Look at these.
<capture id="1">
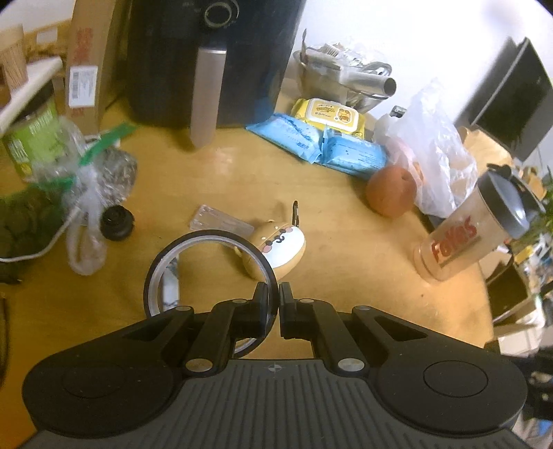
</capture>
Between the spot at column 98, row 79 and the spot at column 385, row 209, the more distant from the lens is the spot at column 385, row 209.
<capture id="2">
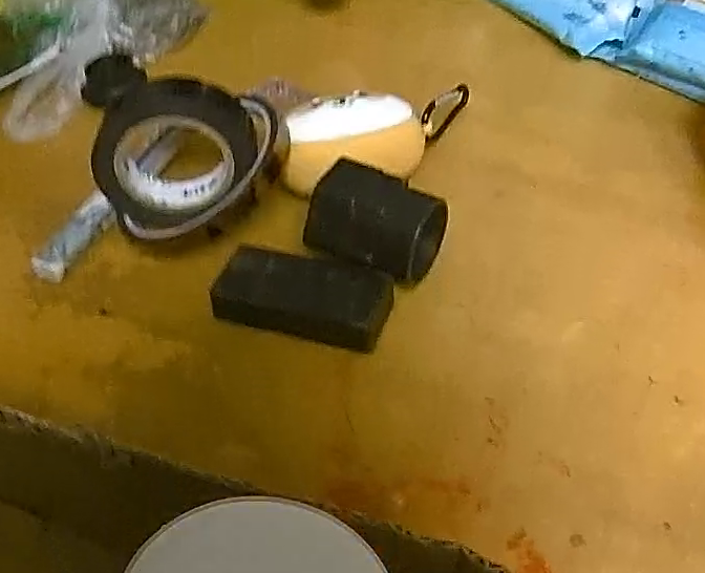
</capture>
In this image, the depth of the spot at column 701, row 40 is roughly 41.4 centimetres.
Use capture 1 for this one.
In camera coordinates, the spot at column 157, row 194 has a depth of 28.8 centimetres.
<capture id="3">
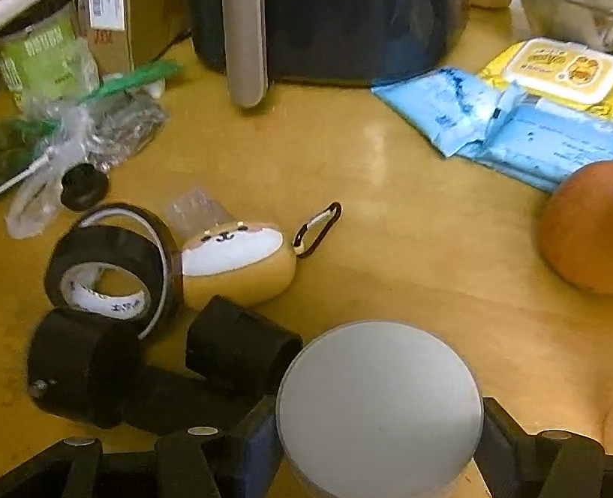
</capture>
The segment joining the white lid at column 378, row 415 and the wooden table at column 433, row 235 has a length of 24.9 centimetres.
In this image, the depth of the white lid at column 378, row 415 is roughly 12.0 centimetres.
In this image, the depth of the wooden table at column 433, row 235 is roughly 35.6 centimetres.
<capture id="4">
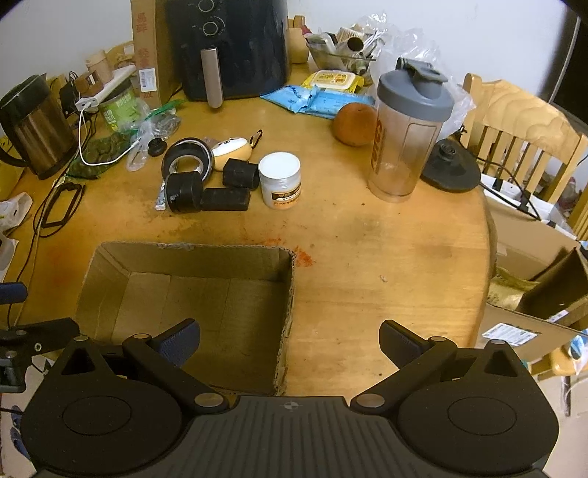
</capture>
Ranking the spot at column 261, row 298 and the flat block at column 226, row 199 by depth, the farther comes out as the flat block at column 226, row 199.
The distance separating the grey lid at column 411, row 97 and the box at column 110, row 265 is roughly 39.4 centimetres.
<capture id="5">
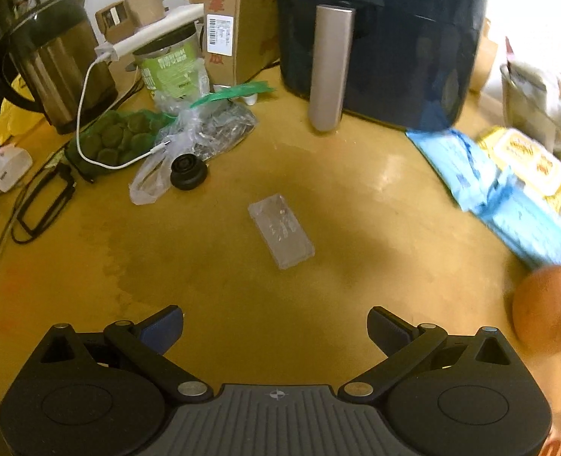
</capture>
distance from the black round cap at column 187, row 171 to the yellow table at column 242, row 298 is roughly 14.0 centimetres
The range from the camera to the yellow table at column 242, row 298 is 21.5 centimetres.
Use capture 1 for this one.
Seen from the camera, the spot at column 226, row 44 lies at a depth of 25.6 centimetres.
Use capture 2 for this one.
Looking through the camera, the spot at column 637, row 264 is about 33.7 centimetres away.
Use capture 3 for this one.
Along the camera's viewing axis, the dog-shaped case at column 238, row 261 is 30.3 centimetres out.
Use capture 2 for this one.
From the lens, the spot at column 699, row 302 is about 32.0 centimetres away.
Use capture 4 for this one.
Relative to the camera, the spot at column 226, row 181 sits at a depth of 37.9 centimetres.
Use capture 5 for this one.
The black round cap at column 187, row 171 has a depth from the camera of 27.0 centimetres.
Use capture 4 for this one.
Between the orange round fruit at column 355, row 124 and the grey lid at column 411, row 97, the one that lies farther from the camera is the orange round fruit.
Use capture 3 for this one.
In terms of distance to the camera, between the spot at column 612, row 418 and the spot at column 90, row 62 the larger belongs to the spot at column 90, row 62.
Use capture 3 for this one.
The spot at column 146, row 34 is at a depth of 53.4 centimetres.
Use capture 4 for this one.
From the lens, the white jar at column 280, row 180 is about 33.1 centimetres away.
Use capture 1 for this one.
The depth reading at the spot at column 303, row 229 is 31.8 centimetres.
